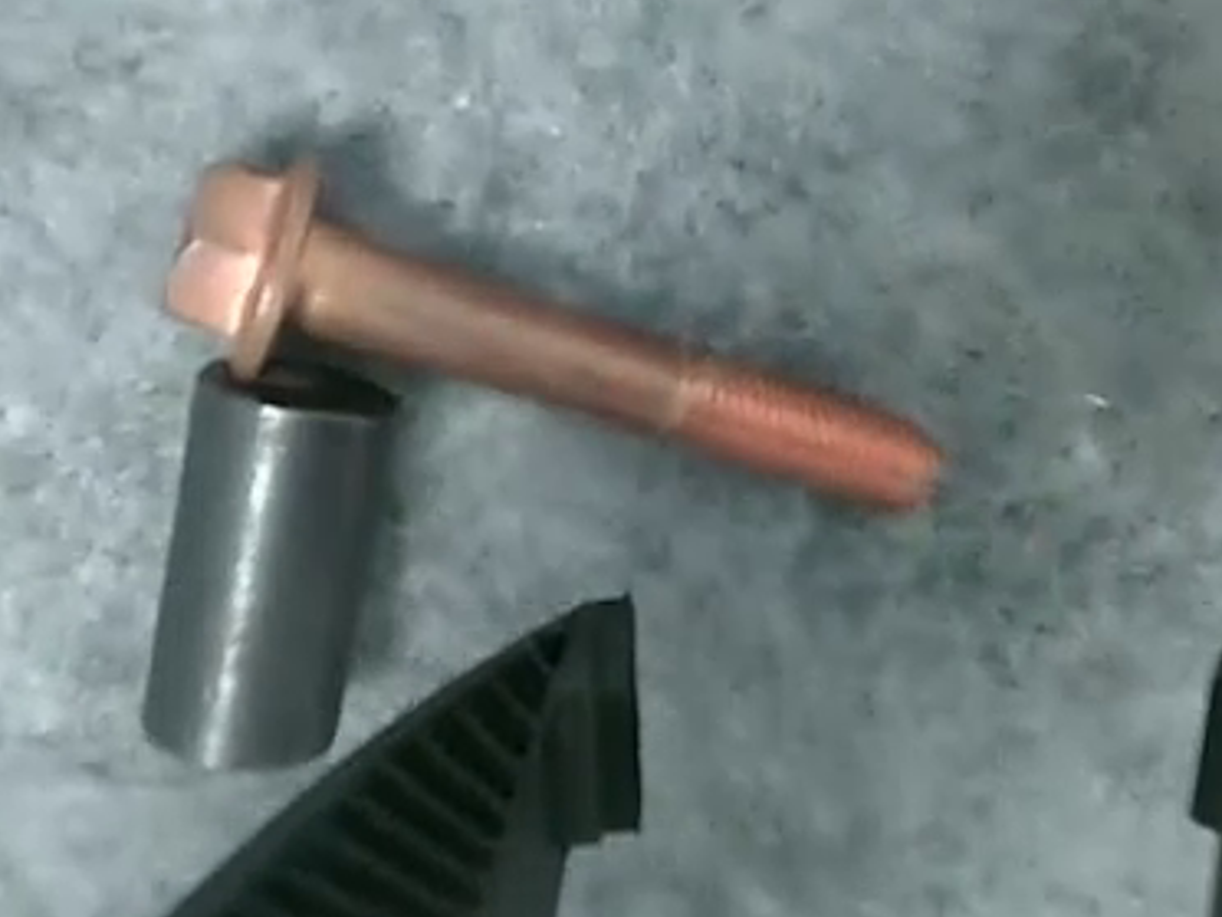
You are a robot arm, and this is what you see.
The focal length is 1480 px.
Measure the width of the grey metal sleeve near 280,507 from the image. roughly 1.8 centimetres
